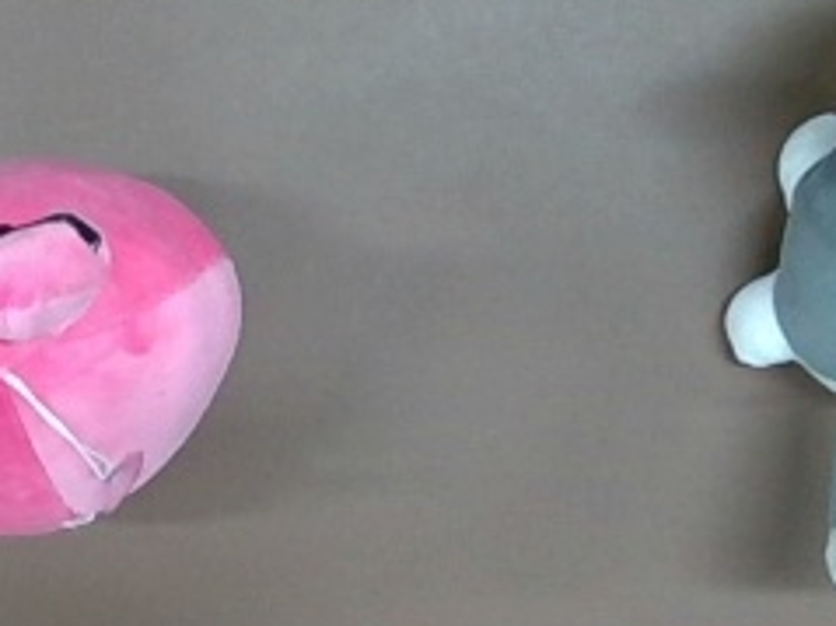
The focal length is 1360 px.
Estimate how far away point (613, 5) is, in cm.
58.6
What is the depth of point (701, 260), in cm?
60.7
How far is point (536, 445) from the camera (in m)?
0.627
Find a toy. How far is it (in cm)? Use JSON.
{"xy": [8, 337], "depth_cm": 44.5}
